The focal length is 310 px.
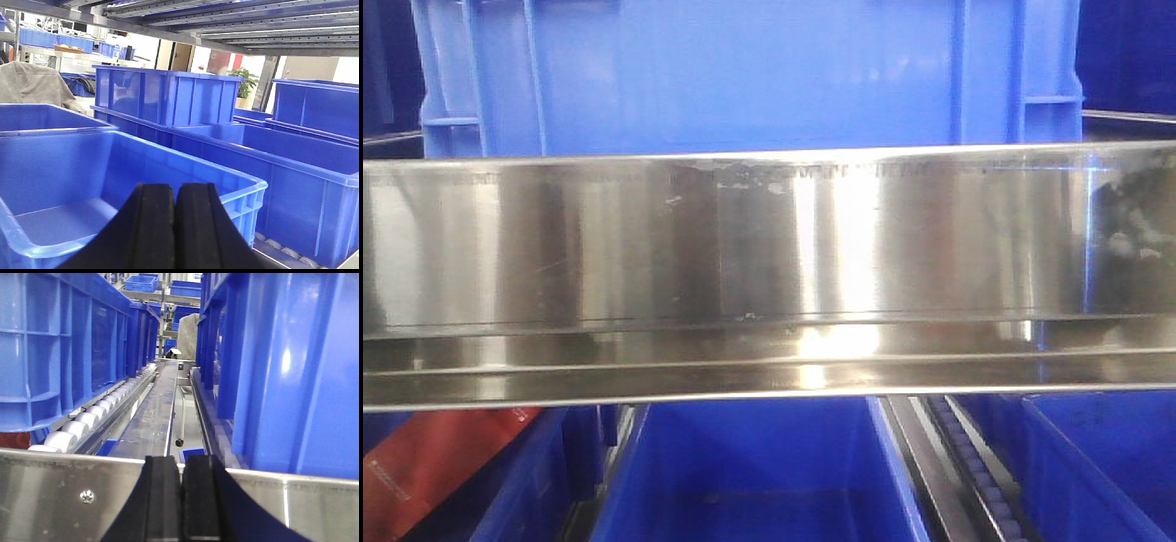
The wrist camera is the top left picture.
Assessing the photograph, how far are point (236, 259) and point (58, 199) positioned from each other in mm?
619

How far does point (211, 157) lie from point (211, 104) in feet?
0.880

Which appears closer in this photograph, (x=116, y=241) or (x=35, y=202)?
(x=116, y=241)

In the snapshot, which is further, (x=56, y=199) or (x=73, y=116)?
(x=73, y=116)

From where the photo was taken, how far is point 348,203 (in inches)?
21.13

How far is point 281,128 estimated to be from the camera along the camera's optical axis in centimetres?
110.0

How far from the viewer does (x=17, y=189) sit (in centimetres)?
57.0

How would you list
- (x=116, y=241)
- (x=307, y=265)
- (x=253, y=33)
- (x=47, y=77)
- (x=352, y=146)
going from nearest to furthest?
(x=116, y=241) → (x=307, y=265) → (x=352, y=146) → (x=253, y=33) → (x=47, y=77)

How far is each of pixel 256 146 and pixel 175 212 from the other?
92.3 cm

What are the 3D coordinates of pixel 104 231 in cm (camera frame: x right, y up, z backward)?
(-2.1, -2.7, -8.8)

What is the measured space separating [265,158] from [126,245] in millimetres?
555

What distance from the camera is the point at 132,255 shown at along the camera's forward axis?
7.8cm

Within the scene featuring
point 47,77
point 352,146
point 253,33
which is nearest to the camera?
point 352,146

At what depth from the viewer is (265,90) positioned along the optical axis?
4.957 feet

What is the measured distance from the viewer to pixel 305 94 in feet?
3.382

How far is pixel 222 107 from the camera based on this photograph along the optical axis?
39.01 inches

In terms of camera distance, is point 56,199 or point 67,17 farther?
point 67,17

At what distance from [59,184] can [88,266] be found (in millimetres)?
602

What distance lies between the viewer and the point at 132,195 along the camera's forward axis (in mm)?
106

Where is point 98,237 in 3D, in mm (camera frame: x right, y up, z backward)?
(-22, -28, -86)

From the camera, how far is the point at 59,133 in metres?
0.617

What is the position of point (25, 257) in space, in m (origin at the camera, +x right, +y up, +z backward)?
(-0.108, -0.086, -0.219)

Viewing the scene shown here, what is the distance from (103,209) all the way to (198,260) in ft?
2.012
